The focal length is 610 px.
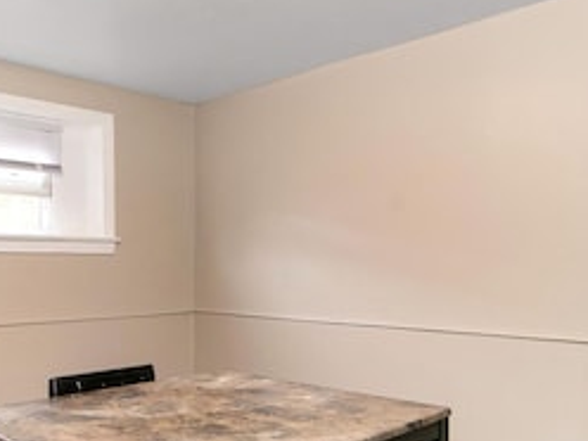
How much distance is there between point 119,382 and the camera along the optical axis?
6.51 feet

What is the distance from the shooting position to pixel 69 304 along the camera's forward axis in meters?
3.05

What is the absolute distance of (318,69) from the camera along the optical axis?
3.11 metres

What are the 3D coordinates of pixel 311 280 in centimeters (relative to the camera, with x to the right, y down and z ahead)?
(9, 32, 306)

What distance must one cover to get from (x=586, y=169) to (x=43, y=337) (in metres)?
2.49

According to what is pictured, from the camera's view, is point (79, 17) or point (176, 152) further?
point (176, 152)

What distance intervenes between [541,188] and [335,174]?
100cm

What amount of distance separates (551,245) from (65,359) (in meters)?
2.30

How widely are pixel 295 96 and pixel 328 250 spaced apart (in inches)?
32.7

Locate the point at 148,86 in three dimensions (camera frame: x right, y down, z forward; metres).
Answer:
(-0.80, -0.70, 3.35)

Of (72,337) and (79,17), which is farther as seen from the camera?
(72,337)

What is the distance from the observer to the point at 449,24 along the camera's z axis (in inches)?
102

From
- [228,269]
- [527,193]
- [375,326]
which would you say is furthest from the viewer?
[228,269]

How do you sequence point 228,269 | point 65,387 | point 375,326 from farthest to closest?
point 228,269 > point 375,326 > point 65,387

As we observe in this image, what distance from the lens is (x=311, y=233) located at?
308 centimetres

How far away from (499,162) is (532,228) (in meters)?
0.30

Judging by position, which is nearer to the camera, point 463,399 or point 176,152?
point 463,399

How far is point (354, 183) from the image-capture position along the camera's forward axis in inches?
115

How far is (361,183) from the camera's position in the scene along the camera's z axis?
2889mm

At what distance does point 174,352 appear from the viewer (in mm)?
3496

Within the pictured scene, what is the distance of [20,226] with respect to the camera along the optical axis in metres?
3.15

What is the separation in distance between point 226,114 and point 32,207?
3.92ft

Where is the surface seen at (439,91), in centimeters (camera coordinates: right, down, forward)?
(61, -52, 265)
